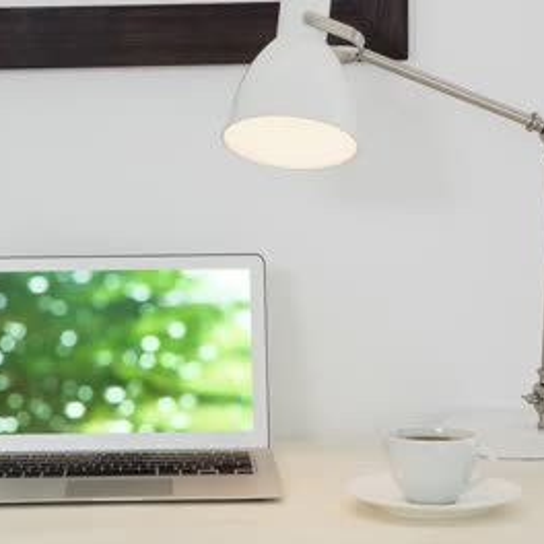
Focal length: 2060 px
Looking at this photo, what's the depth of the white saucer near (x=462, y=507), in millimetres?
Approximately 1985 millimetres
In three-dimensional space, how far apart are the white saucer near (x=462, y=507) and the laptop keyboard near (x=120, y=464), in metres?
Approximately 0.385 metres
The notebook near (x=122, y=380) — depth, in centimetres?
Approximately 225.8 centimetres
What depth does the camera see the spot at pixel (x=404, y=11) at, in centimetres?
Approximately 234.5 centimetres
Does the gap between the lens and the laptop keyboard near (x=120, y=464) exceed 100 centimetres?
Yep
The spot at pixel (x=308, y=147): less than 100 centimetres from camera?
Nope
